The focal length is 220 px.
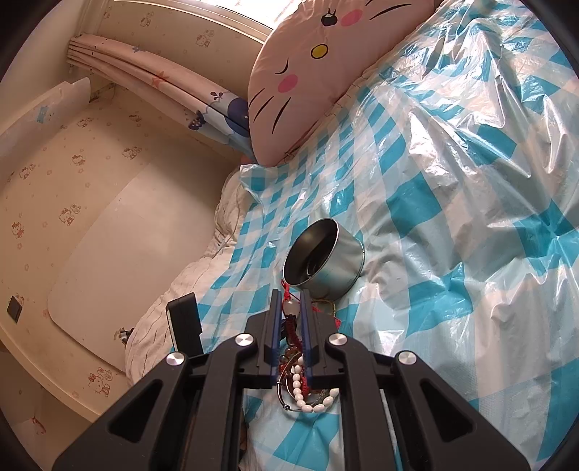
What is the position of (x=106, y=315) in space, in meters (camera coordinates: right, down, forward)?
(-0.718, 0.283, 0.611)

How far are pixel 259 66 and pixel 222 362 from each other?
105.8 centimetres

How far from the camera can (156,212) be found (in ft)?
3.066

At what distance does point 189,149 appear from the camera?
123.1cm

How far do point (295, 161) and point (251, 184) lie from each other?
0.199 metres

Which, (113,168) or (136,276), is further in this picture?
(113,168)

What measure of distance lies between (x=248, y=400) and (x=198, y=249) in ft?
2.881

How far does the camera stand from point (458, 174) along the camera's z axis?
147mm

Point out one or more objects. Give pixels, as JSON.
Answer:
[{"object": "red cord bracelet", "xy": [289, 308]}]

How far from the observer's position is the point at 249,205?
32.54 inches

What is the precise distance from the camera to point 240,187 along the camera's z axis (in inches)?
35.83

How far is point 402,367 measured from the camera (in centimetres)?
5.8

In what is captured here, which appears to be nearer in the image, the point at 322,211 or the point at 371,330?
the point at 371,330

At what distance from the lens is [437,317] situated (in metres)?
0.121

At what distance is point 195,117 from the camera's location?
3.026 feet

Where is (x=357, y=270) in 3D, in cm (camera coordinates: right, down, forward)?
(7.7, 3.1, 24.7)

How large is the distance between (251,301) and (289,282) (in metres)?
0.201

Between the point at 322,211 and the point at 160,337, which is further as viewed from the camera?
the point at 160,337
